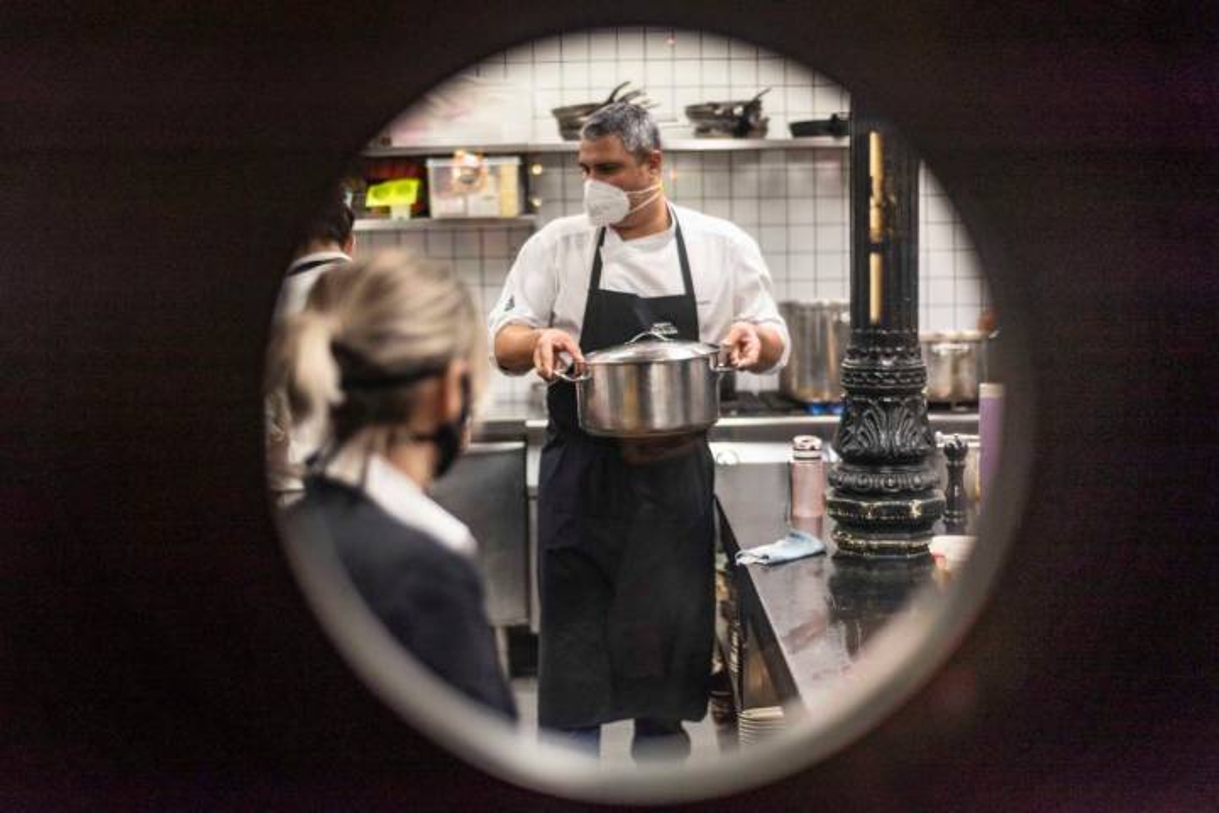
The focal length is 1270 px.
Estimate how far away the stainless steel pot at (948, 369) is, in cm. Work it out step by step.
Edge pixels: (953, 331), (953, 407)
Physical size ≈ 22.0 cm
Apparent size = 407 - 331 = 76 px
Distance = focal length * physical size / apparent size = 1270 * 22.0 / 76 = 367.6 cm
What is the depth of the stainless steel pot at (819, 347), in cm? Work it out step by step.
Edge pixels: (816, 300), (815, 405)
Physical size ≈ 31.4 cm
Apparent size = sqrt((816 - 815)^2 + (405 - 300)^2) = 105 px
Distance = focal length * physical size / apparent size = 1270 * 31.4 / 105 = 379.8 cm
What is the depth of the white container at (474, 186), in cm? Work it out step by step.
Edge pixels: (427, 186), (522, 186)
Physical size ≈ 28.9 cm
Apparent size = 522 - 427 = 95 px
Distance = focal length * physical size / apparent size = 1270 * 28.9 / 95 = 386.3 cm
